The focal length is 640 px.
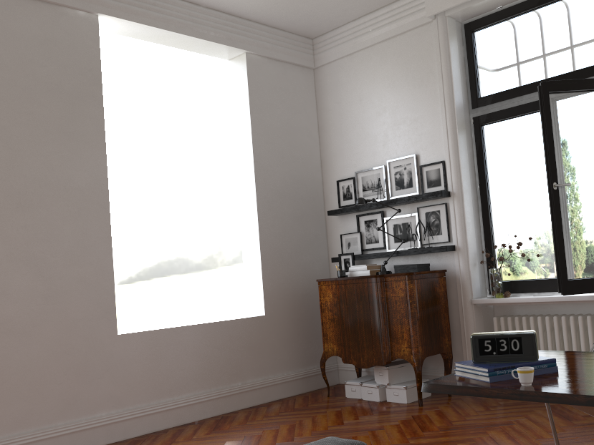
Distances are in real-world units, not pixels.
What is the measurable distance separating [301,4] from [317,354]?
371 cm

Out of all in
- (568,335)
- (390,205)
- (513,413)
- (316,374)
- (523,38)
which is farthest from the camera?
(316,374)

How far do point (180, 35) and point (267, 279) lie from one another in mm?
2564

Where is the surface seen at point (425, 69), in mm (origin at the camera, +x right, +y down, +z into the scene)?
(1282, -1526, 6335)

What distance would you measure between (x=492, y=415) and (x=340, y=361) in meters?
2.36

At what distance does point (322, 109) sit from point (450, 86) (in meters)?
1.74

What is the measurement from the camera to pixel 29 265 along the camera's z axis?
197 inches

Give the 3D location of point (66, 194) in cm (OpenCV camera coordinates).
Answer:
(-188, -22, 527)

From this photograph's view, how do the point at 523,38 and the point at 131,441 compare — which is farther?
the point at 523,38

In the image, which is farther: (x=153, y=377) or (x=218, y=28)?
(x=218, y=28)

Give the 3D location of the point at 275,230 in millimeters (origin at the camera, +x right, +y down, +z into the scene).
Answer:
(-227, 89, 6781)

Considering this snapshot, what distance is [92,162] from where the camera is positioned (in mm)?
5459

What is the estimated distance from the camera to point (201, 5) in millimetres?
6381

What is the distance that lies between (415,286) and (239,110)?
271 cm

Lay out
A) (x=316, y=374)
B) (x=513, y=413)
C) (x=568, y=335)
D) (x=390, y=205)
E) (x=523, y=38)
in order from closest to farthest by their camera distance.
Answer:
1. (x=513, y=413)
2. (x=568, y=335)
3. (x=523, y=38)
4. (x=390, y=205)
5. (x=316, y=374)

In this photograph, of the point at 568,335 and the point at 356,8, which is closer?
the point at 568,335

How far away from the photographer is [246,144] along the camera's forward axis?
677 cm

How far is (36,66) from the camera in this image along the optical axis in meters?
5.23

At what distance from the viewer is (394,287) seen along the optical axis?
19.0 ft

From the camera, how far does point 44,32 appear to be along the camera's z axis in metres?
5.31

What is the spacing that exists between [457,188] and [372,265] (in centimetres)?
113

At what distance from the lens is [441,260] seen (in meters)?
6.18

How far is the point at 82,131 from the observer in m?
5.43
